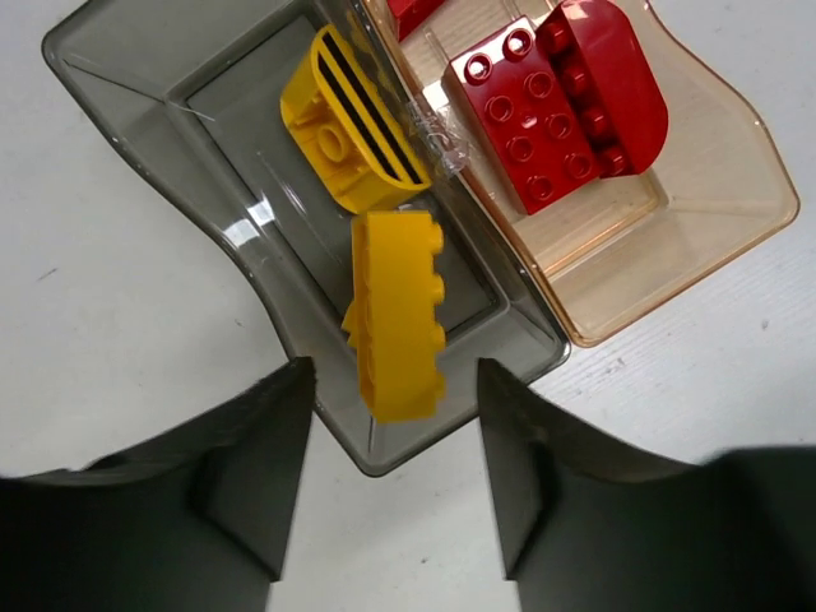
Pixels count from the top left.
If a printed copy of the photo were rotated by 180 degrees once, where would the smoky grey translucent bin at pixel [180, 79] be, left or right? right
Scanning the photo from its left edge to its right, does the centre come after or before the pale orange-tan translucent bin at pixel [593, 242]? before
